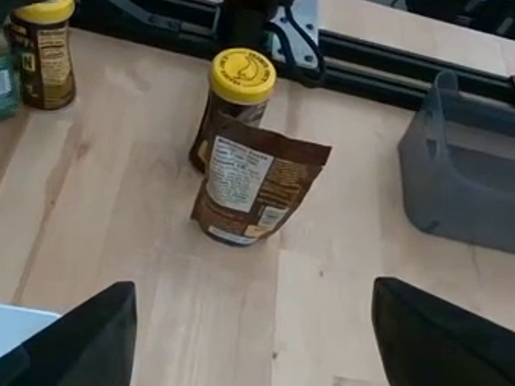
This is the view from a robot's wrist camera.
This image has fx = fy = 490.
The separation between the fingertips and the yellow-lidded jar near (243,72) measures 27.9 centimeters.
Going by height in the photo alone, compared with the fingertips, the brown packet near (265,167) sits higher.
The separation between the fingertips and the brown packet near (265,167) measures 22.9 centimeters.
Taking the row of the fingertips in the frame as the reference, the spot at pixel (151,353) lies below it.
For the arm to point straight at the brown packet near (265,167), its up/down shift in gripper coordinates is 2.9 centimeters down.
